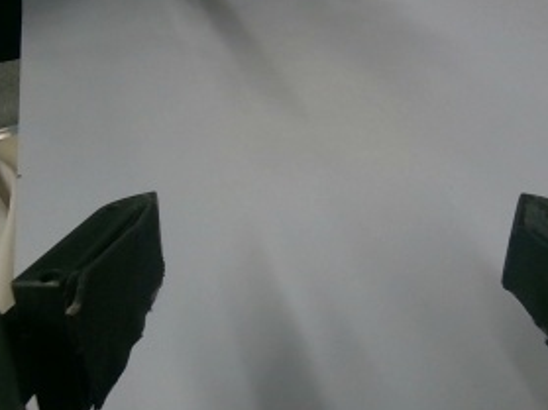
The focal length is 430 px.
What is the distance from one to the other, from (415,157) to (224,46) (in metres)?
0.16

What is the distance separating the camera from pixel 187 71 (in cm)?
28.3

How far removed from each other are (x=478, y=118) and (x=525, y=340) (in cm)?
12.1

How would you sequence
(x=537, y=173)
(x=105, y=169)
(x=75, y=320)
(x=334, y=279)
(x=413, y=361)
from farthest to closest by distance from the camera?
(x=105, y=169) > (x=537, y=173) > (x=334, y=279) > (x=413, y=361) > (x=75, y=320)

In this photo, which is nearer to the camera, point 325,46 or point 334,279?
point 334,279

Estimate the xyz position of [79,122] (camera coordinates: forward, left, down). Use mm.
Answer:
(262, 118, -50)

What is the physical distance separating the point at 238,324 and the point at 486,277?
0.10 m

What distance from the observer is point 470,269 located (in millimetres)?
166

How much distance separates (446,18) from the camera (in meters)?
0.29

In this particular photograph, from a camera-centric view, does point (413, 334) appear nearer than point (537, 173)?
Yes

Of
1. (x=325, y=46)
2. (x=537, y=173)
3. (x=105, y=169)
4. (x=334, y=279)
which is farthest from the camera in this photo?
(x=325, y=46)

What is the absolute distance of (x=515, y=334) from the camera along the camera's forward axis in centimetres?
14.9

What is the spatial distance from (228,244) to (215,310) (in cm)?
3.2

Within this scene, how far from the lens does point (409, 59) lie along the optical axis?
262 millimetres

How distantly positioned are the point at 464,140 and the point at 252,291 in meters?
0.13

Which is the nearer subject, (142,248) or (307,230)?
(142,248)

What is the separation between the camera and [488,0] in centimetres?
29.9

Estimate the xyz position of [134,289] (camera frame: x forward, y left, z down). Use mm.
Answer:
(81, 26, 16)

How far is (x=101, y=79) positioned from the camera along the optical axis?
29.1 centimetres

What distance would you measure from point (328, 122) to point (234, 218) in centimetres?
7.9

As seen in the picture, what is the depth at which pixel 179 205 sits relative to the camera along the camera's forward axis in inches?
8.18

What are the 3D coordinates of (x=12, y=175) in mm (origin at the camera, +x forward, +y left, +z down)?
(296, 178, -20)

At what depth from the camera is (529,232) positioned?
8.2 cm
